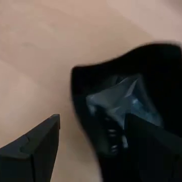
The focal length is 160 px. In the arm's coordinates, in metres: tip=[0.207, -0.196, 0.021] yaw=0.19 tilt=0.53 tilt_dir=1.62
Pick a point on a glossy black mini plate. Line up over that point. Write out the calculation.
Glossy black mini plate: at (149, 86)
Where the gripper would land: (90, 120)
Offset right in the picture ≈ 0.042 m
Offset up in the picture ≈ 0.024 m
Picture right, in the arm's axes = (cos(yaw), sin(yaw)) = (cos(0.19), sin(0.19)) = (0.982, 0.189)
Picture up, in the arm's axes = (-sin(yaw), cos(yaw)) = (-0.189, 0.982)
Move = offset right · picture right + offset up · picture up = 0.042 · (0.982, 0.189) + 0.024 · (-0.189, 0.982) = (0.037, 0.032) m
Goal = tip + move = (0.207, -0.196) + (0.037, 0.032) = (0.244, -0.164) m
Length of the move = √(0.037² + 0.032²) = 0.049 m
Already lined up (within 0.02 m)? 0.049 ≥ 0.02, so no
